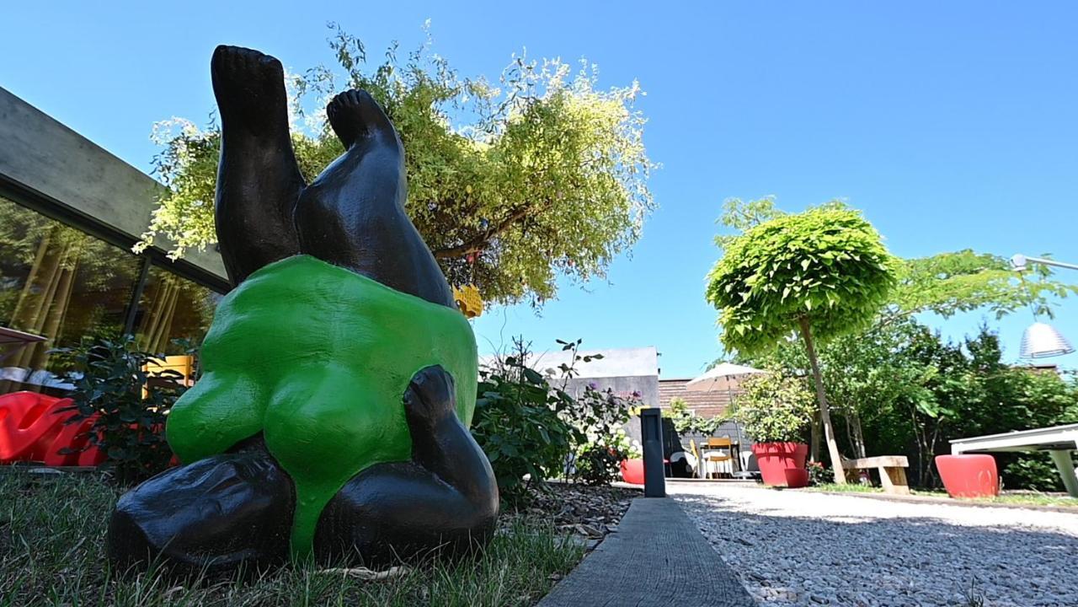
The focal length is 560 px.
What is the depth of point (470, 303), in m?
5.45
